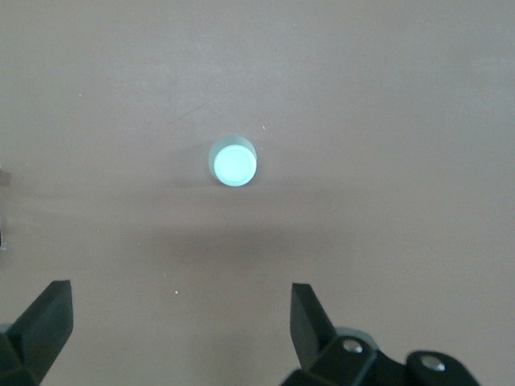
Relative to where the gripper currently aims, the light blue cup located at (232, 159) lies 4.3 cm right and 1.8 cm up.
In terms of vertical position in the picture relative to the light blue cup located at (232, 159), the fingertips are further down.
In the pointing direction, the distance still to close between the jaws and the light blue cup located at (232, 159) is 33.3 cm.
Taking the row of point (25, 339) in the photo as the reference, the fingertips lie above it.
